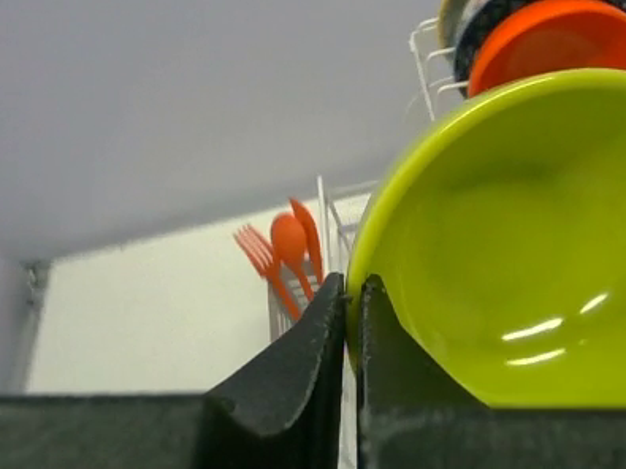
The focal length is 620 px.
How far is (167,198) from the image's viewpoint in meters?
0.74

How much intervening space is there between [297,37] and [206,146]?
0.17 meters

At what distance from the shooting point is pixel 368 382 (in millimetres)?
85

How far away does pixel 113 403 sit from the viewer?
0.125 ft

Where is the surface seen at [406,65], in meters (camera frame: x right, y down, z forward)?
(0.095, -0.170, 0.612)

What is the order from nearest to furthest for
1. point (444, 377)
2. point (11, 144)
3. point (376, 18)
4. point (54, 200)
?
point (444, 377) < point (376, 18) < point (11, 144) < point (54, 200)

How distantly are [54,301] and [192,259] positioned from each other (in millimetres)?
166

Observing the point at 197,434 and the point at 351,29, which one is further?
the point at 351,29

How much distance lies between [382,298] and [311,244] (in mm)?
397

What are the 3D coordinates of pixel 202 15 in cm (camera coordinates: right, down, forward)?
(-9.8, -19.6, 56.0)

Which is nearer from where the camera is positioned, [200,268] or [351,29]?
[351,29]

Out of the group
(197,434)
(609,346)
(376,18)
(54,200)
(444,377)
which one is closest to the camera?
(197,434)

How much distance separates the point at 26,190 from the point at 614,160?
0.68 meters

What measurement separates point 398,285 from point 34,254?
72.2cm

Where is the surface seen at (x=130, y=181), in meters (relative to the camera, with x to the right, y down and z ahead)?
(-0.201, -0.060, 0.714)

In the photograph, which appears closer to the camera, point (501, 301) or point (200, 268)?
point (501, 301)

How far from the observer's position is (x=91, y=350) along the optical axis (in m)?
0.69

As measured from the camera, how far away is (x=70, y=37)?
22.49 inches

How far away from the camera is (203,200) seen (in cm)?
74.5

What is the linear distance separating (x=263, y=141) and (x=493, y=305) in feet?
1.70

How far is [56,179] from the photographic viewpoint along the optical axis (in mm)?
706

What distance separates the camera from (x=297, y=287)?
550mm

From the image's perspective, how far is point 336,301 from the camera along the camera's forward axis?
0.13 m
